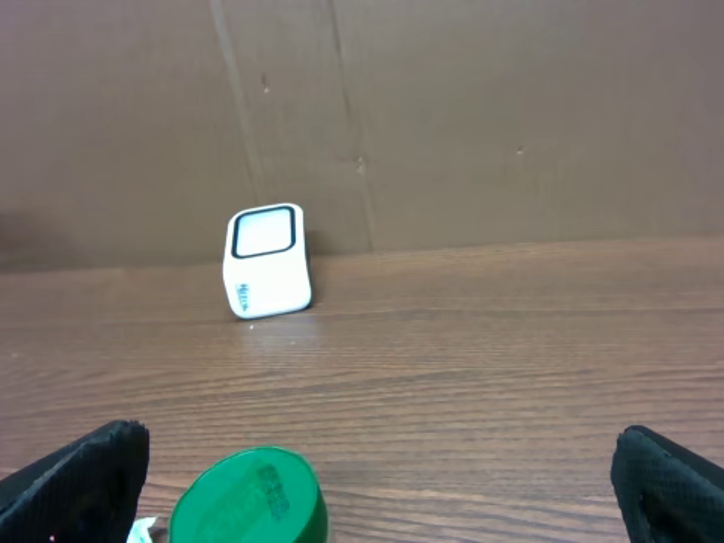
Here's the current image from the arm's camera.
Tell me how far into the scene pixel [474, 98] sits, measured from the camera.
Roughly 551 mm from the viewpoint.
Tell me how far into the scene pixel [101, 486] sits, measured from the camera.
Roughly 83 mm from the viewpoint.
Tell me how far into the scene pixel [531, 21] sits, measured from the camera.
Roughly 504 mm from the viewpoint.
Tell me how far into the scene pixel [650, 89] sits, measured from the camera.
Roughly 505 mm from the viewpoint.
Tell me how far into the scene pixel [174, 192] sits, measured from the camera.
Roughly 697 mm from the viewpoint.
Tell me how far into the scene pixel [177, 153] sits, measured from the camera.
Roughly 669 mm from the viewpoint.
